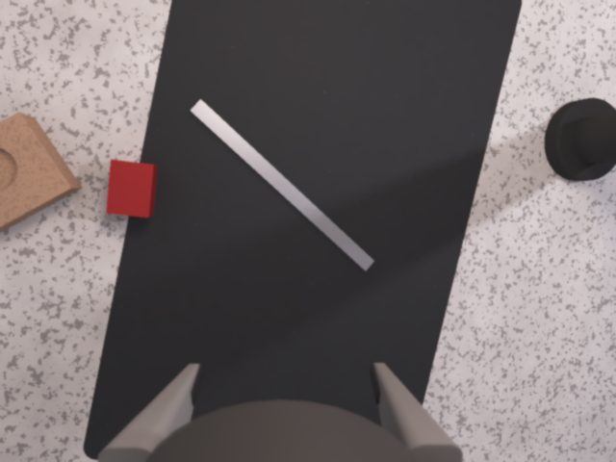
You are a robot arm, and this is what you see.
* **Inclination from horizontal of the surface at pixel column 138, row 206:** 0°
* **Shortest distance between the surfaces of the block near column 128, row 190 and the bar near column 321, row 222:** 6 centimetres
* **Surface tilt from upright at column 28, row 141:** 90°
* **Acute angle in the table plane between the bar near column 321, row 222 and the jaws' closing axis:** 42°
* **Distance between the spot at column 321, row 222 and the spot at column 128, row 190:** 18 centimetres
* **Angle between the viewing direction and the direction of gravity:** 14°
